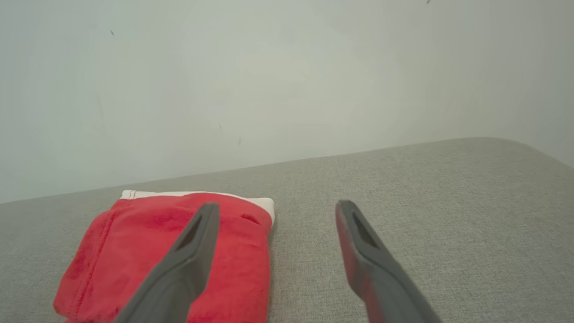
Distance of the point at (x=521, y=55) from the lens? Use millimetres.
554 millimetres.
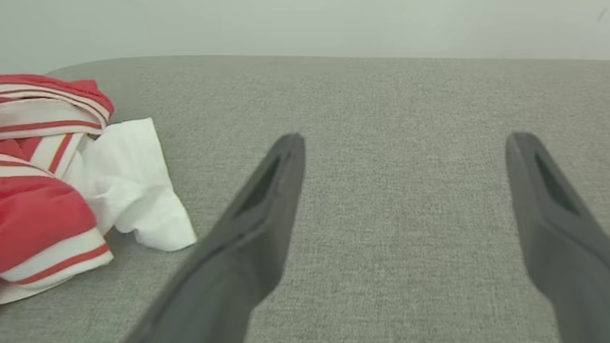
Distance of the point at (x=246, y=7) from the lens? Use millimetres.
615 millimetres.
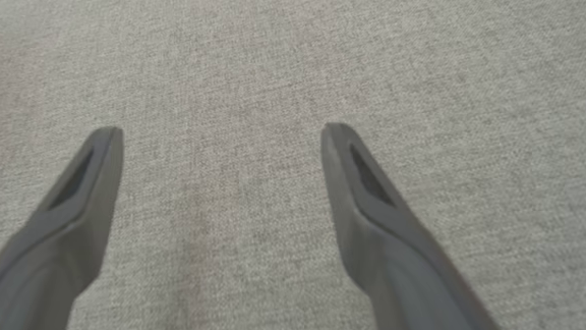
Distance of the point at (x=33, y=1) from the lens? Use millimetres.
278 millimetres.
